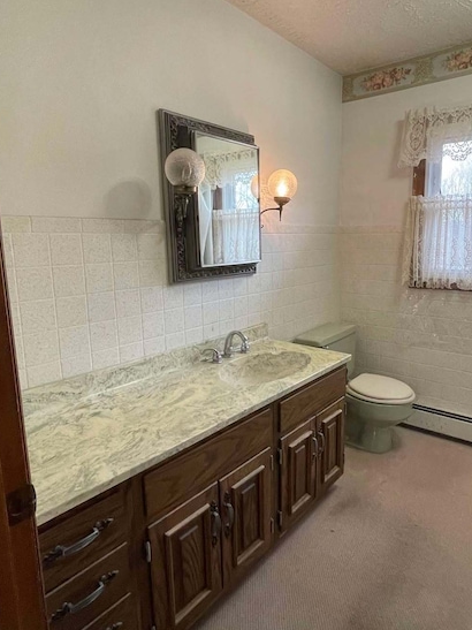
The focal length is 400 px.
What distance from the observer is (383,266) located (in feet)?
8.88

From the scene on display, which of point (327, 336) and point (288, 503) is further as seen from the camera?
point (327, 336)

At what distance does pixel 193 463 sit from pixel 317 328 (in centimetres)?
166

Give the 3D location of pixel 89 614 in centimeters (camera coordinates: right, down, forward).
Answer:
(-36, 76, 109)

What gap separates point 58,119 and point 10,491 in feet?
3.95

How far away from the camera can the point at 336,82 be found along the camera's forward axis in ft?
8.59

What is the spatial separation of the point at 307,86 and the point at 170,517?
95.5 inches

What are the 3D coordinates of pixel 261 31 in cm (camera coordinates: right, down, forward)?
(15, -150, 205)

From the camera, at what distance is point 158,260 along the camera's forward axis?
5.72ft

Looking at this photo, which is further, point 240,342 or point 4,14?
point 240,342

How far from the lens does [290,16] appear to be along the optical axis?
1957mm

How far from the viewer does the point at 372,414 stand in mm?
2347

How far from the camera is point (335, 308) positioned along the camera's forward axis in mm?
2957

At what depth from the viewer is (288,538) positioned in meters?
1.85

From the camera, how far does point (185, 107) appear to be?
1765 millimetres

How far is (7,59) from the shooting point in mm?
1274

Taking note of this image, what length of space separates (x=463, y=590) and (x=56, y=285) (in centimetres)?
194

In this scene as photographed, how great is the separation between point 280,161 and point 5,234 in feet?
5.03

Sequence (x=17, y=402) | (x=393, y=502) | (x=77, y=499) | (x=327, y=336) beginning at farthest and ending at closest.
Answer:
(x=327, y=336)
(x=393, y=502)
(x=77, y=499)
(x=17, y=402)

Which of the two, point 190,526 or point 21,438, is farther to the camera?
point 190,526

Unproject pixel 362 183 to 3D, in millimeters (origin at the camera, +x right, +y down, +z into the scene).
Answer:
(912, -938, 2713)

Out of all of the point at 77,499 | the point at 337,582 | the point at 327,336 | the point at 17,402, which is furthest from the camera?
the point at 327,336

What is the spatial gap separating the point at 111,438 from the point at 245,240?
1209mm
